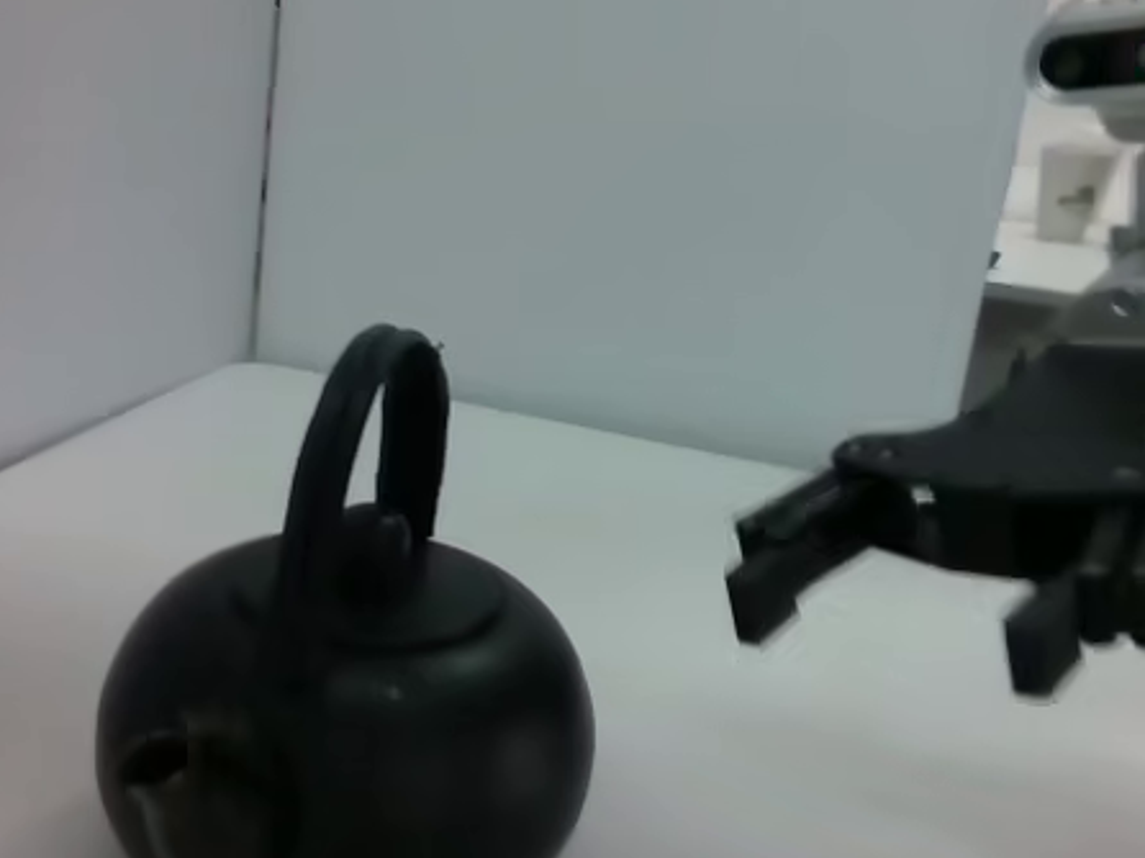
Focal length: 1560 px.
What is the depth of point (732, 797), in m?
0.507
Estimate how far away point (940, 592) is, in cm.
69.2
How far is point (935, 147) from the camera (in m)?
0.785
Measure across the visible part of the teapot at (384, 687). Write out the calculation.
Actual span ≈ 12.0 cm
Endpoints: (214, 556), (569, 831)
Span in pixels = √((569 − 214)² + (831 − 556)²) = 449 px
